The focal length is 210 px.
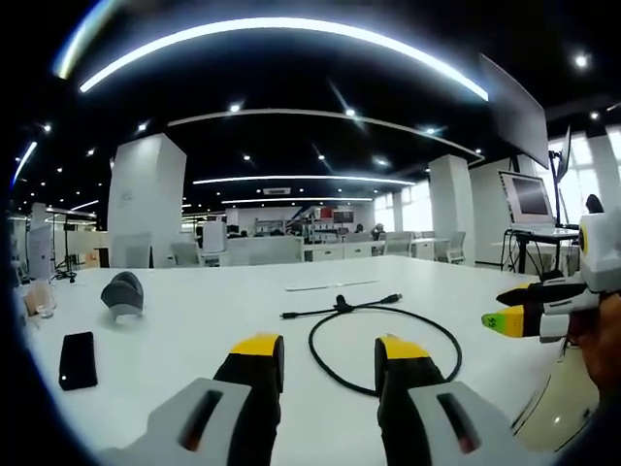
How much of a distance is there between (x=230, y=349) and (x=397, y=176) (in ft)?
19.478

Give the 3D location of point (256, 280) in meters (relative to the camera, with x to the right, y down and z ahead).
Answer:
(-0.253, 0.152, 0.720)

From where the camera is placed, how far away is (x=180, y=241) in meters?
2.140

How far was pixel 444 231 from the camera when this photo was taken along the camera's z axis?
3.868 m

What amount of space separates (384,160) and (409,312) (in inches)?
189.07

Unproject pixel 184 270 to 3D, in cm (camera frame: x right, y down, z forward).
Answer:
(-76.0, 17.0, 91.5)

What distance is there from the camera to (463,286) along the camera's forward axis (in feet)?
1.491

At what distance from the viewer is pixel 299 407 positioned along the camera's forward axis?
0.141 metres

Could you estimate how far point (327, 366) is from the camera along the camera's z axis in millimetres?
202

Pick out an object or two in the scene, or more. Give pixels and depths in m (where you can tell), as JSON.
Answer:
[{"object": "thin black cable", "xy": [422, 318]}, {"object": "long white tabletop", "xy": [193, 320], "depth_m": 0.321}, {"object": "stand", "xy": [522, 257]}, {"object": "white square pillar", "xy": [147, 200]}, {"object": "flat black phone-like slab", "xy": [79, 360]}, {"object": "small black tie point", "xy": [341, 305]}]

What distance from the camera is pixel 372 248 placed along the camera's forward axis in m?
2.814

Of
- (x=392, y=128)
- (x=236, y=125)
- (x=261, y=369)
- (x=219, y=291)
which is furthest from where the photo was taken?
(x=392, y=128)

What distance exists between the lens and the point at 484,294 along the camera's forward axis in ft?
1.194

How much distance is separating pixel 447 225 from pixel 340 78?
3.471 m

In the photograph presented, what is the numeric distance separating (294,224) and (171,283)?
4.577 meters

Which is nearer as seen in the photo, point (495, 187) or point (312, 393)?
point (312, 393)

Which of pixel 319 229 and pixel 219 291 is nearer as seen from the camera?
pixel 219 291

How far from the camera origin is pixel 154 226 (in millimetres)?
1997
